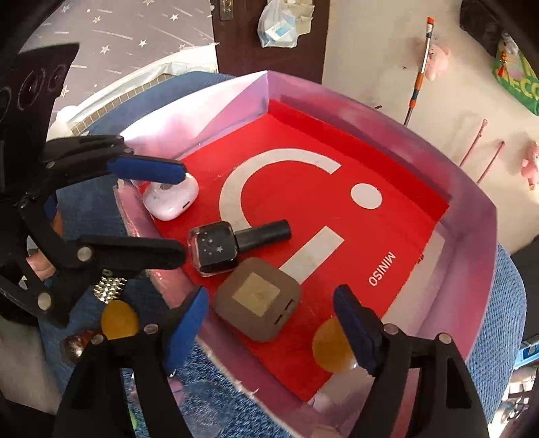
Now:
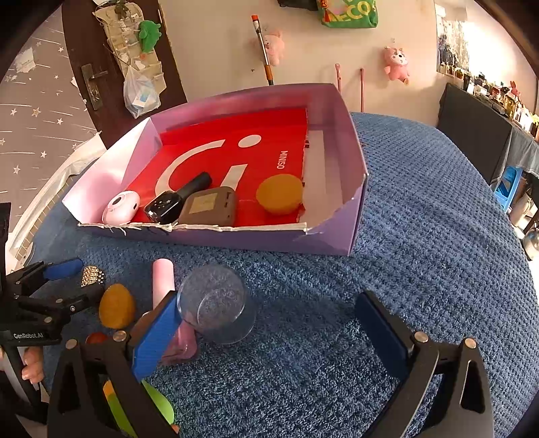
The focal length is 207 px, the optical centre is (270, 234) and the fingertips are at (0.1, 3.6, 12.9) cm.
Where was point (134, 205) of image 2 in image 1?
[185, 204]
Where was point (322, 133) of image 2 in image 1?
[443, 244]
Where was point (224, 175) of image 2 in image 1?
[309, 237]
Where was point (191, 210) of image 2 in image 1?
[238, 294]
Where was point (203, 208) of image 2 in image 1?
[252, 304]
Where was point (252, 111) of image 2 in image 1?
[384, 148]
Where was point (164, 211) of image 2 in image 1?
[208, 262]
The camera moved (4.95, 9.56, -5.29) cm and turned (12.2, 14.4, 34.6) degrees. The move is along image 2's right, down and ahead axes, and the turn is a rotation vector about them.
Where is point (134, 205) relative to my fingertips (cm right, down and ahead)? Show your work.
Same point in image 1: (185, 204)
Lens distortion: significant, but it mostly cancels in the depth
Without the rotation = (185, 204) rotated by (-12.2, -14.4, -34.6) degrees = (128, 325)
Disparity in y = 325 − 205 = 120 px
Pixels from centre = 325 − 234 = 91 px
Depth = (focal length × move down − pixels from centre × move ahead) ÷ disparity = (207 × 9.56 − 91 × (-5.29)) ÷ 120 = (1978.92 − (-481.39)) ÷ 120 = 2460.31 ÷ 120 = 20.5 cm
Right of the camera ≈ -16.0 cm
Down from the camera ≈ -3.3 cm
Offset = (right, down, depth) − fingertips = (-16.0, -3.3, 20.5) − (0.1, 3.6, 12.9) = (-16.1, -6.9, 7.6) cm
Is that point where the fingertips would close? no
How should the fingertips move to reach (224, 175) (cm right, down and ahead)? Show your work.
Same point in image 1: (309, 237)
Lens distortion: small
Without the rotation = (309, 237) rotated by (-12.2, -14.4, -34.6) degrees = (268, 271)
Disparity in y = 271 − 175 = 96 px
Pixels from centre = 271 − 234 = 37 px
Depth = (focal length × move down − pixels from centre × move ahead) ÷ disparity = (207 × 9.56 − 37 × (-5.29)) ÷ 96 = (1978.92 − (-195.73)) ÷ 96 = 2174.65 ÷ 96 = 22.7 cm
Right of the camera ≈ -5.2 cm
Down from the camera ≈ -6.7 cm
Offset = (right, down, depth) − fingertips = (-5.2, -6.7, 22.7) − (0.1, 3.6, 12.9) = (-5.3, -10.3, 9.8) cm
Is that point where the fingertips would close? no
